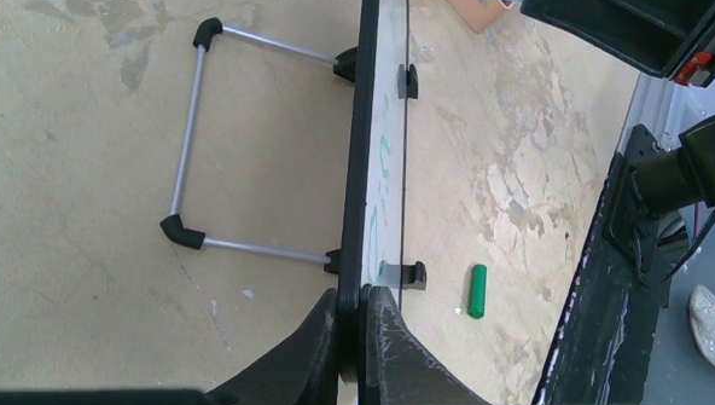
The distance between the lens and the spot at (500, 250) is 44 cm.
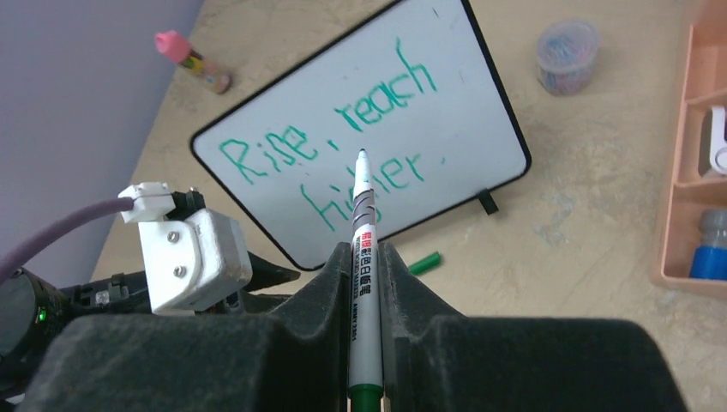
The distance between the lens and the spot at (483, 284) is 40 cm.
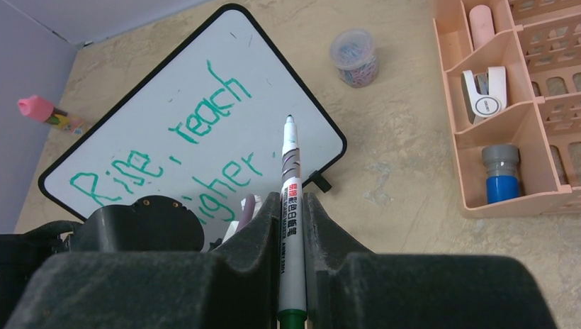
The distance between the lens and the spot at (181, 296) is 3 cm.
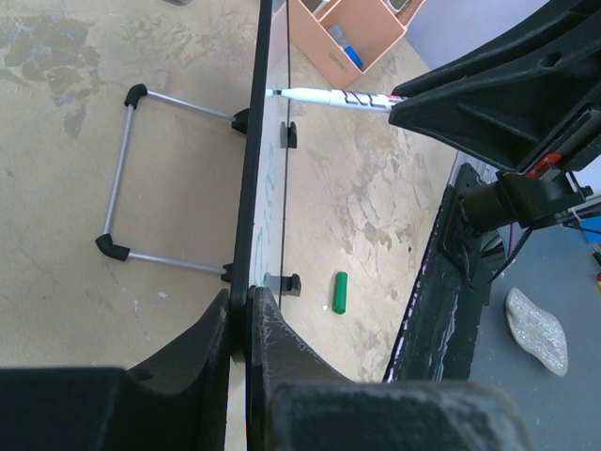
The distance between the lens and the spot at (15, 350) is 23 cm.
